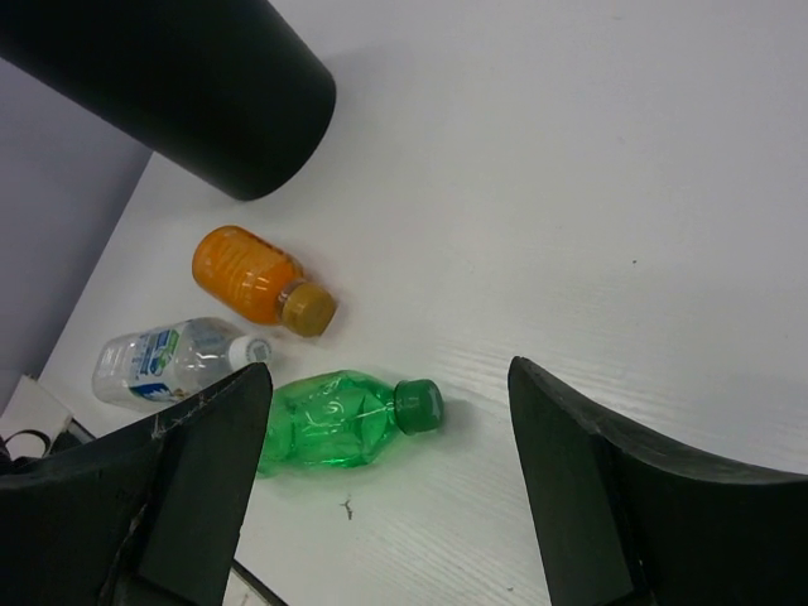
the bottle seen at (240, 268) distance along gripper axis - 7.3 in
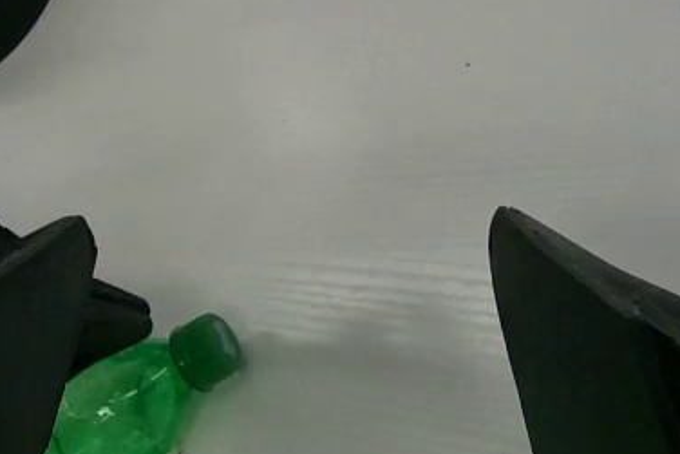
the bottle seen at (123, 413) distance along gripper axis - 1.4 in
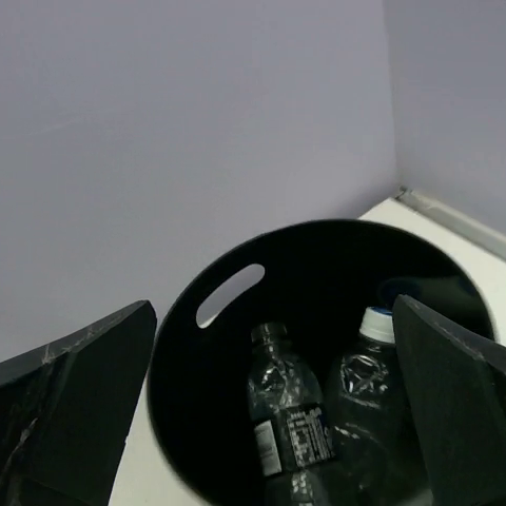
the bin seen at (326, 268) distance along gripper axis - 4.6 in
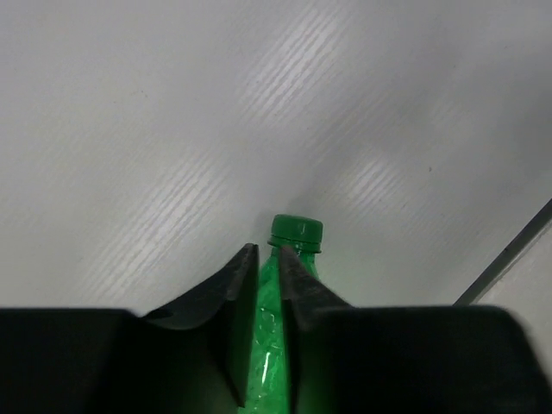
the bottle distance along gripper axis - 1.2 in
